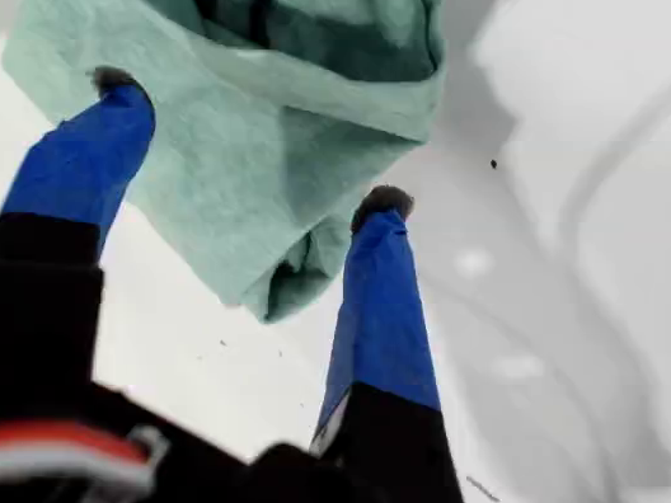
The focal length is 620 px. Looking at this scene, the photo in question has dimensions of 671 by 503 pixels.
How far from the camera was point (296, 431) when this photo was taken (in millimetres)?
342

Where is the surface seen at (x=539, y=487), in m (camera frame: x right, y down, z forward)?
(0.093, 0.108, 0.282)

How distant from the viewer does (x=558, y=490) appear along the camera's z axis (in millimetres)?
278

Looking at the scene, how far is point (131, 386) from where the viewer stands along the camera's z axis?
0.419 m

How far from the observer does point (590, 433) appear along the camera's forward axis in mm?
262

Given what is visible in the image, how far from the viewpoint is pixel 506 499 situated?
28.9 cm

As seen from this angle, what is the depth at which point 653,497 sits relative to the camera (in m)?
0.256

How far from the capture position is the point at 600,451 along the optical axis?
26.2cm

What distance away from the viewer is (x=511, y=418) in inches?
10.99

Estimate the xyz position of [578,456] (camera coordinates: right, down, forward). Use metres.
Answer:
(0.106, 0.089, 0.268)

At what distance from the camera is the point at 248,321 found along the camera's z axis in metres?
0.334
